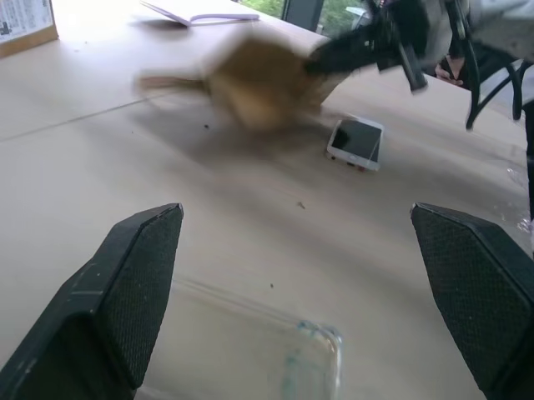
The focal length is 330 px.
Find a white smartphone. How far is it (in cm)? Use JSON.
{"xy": [355, 141], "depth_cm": 35.3}
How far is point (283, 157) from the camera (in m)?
0.314
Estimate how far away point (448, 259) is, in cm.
7.9
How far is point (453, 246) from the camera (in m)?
0.078
